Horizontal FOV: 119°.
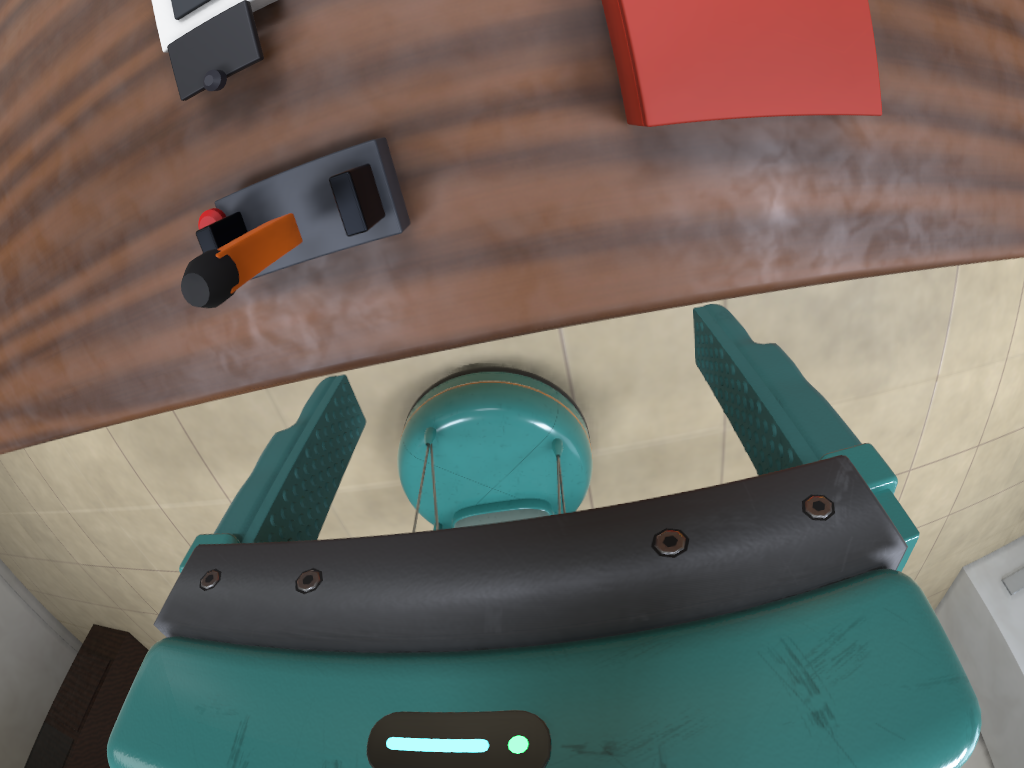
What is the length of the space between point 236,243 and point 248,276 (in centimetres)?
1.9

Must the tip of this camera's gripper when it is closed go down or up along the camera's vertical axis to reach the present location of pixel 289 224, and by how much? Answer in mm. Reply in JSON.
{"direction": "up", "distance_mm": 97}

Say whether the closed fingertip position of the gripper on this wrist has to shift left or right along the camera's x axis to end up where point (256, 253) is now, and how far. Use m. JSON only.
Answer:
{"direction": "left", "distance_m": 0.144}

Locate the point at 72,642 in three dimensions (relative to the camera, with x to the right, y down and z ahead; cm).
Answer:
(-417.4, 245.5, 286.3)

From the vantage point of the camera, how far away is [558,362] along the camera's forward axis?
132.0 cm

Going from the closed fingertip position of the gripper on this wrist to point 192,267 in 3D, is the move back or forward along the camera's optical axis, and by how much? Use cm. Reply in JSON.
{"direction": "forward", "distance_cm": 4.6}

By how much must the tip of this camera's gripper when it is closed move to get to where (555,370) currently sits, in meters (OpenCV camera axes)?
(0.116, -0.032, 1.181)

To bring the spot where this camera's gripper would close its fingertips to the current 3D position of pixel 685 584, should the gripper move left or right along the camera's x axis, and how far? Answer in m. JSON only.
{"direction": "right", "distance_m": 0.018}

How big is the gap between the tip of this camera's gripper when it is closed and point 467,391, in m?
1.068

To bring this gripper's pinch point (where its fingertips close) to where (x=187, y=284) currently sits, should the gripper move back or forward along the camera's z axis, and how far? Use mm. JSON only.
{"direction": "forward", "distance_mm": 47}

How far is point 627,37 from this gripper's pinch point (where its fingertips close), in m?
0.225

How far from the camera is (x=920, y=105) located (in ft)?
0.884

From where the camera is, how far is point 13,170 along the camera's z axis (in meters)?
0.296

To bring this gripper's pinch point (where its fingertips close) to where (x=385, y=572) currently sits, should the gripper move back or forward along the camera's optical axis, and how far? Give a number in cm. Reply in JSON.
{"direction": "back", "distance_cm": 9.0}

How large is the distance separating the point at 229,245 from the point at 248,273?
0.019m

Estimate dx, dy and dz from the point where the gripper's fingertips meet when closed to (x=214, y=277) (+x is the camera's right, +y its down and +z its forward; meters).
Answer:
(-0.145, -0.046, 0.050)

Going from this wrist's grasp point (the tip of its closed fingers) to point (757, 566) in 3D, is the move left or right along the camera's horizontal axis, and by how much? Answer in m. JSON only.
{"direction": "right", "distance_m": 0.027}

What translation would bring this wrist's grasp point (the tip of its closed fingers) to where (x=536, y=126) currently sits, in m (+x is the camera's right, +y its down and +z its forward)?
(0.015, -0.176, 0.160)

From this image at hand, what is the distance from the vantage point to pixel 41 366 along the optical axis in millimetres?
424

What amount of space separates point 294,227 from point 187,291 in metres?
0.104
